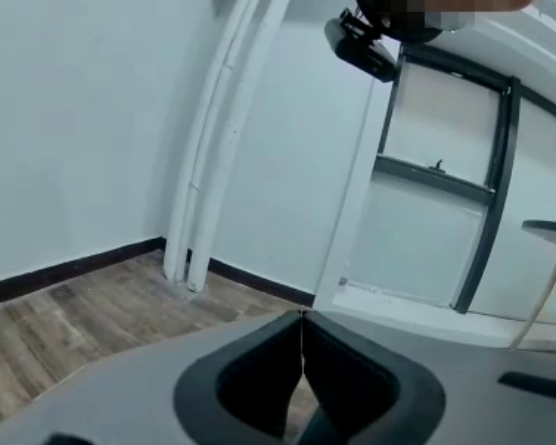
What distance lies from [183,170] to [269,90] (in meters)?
0.603

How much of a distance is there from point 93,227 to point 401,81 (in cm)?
193.7

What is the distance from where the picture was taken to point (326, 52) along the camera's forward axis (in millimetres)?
965

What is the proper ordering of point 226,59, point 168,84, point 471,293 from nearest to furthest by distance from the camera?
point 226,59 < point 168,84 < point 471,293

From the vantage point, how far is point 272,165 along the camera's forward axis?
3.687 ft

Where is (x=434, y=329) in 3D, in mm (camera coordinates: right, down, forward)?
(855, 617, 1025)

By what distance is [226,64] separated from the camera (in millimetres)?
884

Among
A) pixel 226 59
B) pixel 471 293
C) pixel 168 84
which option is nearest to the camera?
pixel 226 59

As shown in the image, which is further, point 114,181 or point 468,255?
point 468,255

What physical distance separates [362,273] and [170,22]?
183.0cm

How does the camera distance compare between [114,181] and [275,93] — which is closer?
[114,181]

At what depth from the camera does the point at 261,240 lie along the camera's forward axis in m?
1.203

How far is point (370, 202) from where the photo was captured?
1.321 m

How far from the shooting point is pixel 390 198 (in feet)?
4.215

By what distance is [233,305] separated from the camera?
41.91 inches

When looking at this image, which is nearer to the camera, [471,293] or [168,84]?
[168,84]

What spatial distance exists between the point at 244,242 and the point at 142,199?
62.1 cm

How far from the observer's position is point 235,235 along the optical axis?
1.236 meters

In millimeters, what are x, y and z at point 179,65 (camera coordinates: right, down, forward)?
(-566, -857, 1029)

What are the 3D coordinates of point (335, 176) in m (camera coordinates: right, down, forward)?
(0.281, -0.228, 1.056)

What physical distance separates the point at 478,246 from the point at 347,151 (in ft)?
3.689

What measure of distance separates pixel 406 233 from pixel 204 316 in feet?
4.051

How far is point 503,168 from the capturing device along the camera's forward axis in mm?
1003
